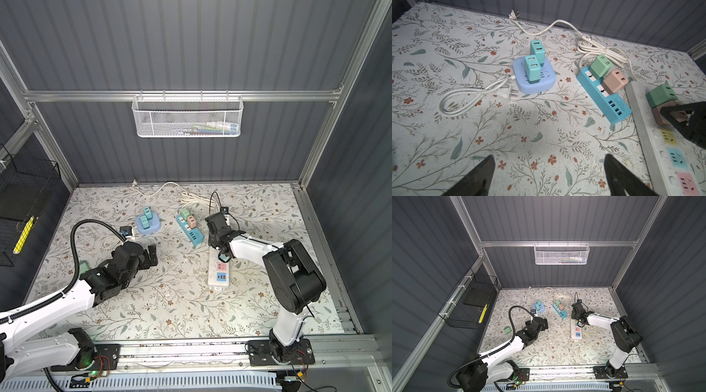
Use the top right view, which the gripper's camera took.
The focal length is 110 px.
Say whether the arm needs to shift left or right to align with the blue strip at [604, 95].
right
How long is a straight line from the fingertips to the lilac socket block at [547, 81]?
roughly 195 mm
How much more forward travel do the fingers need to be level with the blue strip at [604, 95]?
roughly 188 mm
